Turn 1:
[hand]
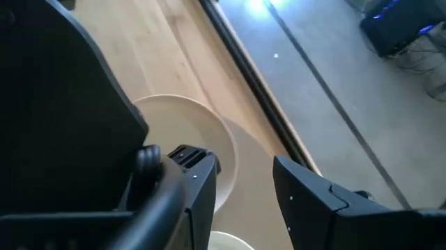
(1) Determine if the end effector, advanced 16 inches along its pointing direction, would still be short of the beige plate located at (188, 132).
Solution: no
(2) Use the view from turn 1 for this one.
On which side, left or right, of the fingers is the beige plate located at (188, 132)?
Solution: left
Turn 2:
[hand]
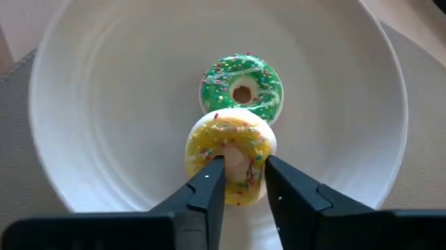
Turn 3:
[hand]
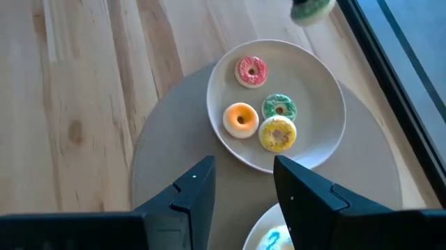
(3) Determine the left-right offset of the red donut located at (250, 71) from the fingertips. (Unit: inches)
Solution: right: 1.1 inches
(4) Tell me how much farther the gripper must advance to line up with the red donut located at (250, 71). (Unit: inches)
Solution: 9.5 inches
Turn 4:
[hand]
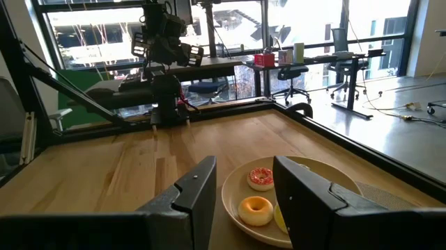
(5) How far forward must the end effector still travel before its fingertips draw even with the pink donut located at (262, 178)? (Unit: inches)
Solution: 8.9 inches
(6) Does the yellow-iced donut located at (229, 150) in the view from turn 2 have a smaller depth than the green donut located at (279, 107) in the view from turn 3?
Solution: yes
